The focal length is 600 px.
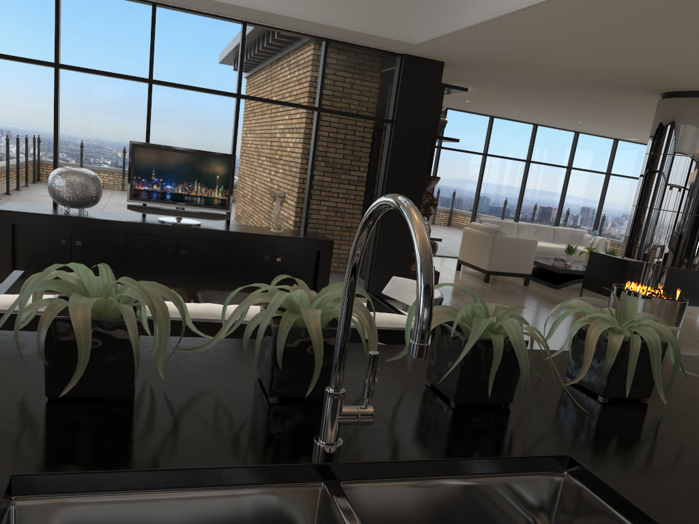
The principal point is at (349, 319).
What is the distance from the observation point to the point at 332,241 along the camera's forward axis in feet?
20.1

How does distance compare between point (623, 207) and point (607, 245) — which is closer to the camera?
point (607, 245)

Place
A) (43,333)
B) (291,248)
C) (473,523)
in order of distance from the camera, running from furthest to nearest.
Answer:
(291,248)
(473,523)
(43,333)

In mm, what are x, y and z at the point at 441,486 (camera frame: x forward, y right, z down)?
(1010, 155, 279)

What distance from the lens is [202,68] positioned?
6.03m

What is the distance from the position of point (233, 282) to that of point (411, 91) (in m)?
2.90

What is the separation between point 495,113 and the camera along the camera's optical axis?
10885mm

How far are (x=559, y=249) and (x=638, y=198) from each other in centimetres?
463

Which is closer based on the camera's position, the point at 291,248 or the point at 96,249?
the point at 96,249

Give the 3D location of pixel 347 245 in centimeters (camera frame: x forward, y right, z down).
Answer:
(702, -2, -87)

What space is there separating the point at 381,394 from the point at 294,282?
5037 millimetres

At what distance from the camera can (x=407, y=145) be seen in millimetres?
6797

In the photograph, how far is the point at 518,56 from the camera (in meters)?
5.86

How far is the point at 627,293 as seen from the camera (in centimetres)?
702

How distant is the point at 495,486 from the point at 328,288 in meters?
0.49

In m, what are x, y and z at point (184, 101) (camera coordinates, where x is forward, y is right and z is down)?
(6.06, -1.66, -2.20)

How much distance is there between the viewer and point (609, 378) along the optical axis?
4.51 ft

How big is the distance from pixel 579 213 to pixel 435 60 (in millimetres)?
7147

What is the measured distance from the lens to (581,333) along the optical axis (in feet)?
4.79

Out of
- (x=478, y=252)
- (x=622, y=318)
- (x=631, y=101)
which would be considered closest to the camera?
(x=622, y=318)

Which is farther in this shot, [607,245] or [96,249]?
[607,245]

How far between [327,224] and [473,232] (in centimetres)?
378

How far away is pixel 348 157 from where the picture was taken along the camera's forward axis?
6.73 metres
